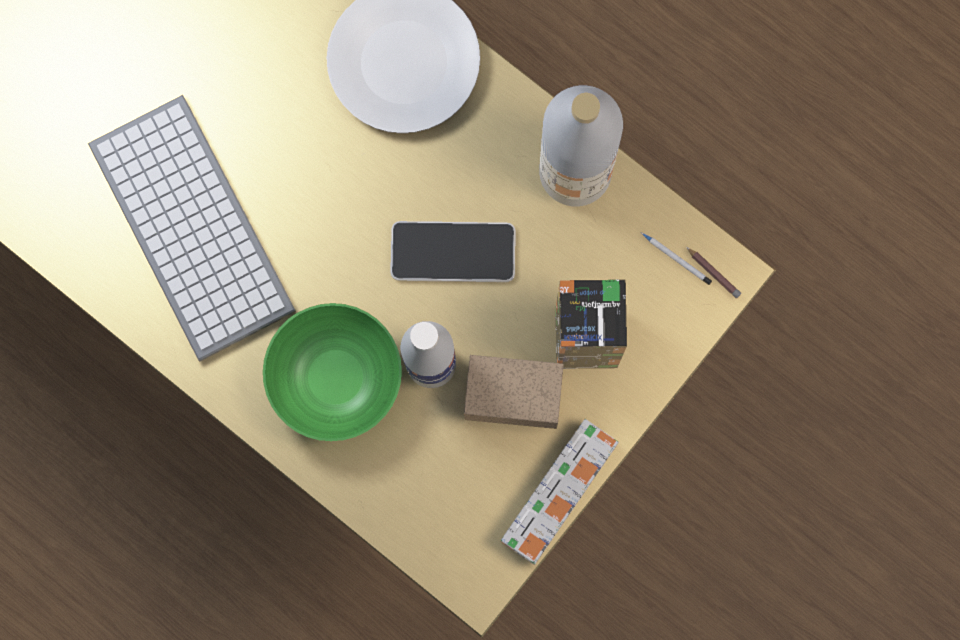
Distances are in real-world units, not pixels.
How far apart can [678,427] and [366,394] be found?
2.809 feet

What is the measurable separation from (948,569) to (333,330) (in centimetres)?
118.3

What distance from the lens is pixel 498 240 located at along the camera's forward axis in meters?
2.489

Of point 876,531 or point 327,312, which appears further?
point 876,531

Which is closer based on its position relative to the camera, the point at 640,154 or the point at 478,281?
the point at 478,281

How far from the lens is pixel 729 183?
3.252 metres

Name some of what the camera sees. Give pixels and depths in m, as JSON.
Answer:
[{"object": "phone", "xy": [453, 251], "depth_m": 2.488}, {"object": "box", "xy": [591, 323], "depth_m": 2.284}]

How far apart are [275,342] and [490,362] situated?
25.5cm

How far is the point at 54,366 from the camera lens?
3.219 metres

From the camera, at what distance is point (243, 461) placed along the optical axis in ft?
10.480

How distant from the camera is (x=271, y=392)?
7.974 ft

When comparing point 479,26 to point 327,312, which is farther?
point 479,26

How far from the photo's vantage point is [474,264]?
8.154ft

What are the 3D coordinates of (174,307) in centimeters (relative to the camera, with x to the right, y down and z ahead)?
(-36.5, -1.5, 247.5)

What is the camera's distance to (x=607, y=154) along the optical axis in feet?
7.459

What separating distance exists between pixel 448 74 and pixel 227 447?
2.979 ft

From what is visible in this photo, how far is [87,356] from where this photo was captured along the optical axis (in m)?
3.221

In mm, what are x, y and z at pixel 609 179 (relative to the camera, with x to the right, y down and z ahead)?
(154, -167, 2457)
